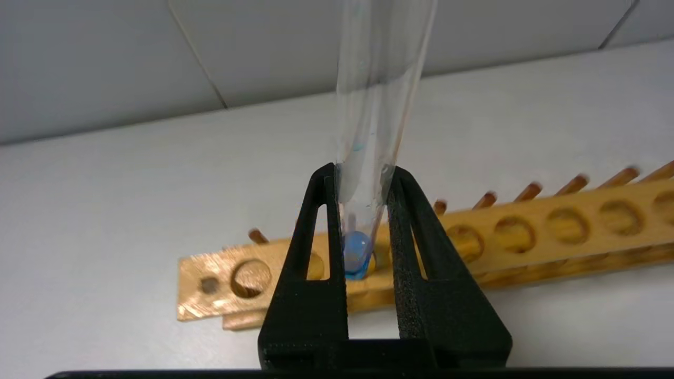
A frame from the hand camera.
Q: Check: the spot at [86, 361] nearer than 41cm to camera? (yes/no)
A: Yes
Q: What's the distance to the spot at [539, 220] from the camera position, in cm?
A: The camera is 19.0cm from the spot at [539, 220].
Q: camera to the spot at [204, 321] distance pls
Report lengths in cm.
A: Approximately 27.1cm.
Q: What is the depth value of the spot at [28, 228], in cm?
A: Close to 32.8cm.
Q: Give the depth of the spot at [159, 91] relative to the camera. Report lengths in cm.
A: The camera is 34.9cm from the spot at [159, 91].
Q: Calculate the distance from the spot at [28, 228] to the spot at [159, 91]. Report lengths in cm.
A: Around 18.3cm, point to point.
